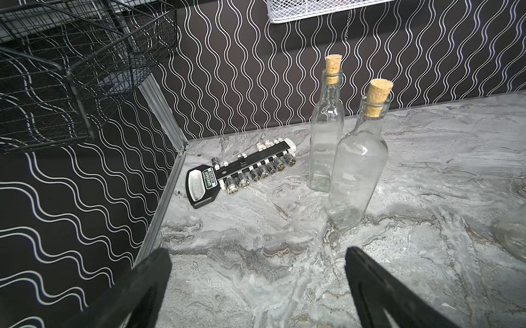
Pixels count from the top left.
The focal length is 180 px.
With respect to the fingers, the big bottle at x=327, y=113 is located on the right.
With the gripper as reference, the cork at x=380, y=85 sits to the right.
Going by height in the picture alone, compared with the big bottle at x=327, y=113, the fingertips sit lower.
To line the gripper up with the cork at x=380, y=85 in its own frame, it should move 131 millimeters right and 61 millimeters up.
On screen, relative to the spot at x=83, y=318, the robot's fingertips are higher.
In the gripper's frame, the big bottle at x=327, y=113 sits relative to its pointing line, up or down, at 7 millimeters up.
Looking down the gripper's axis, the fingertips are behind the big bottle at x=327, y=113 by 243 millimeters.
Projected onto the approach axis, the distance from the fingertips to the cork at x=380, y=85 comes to 146 millimeters.
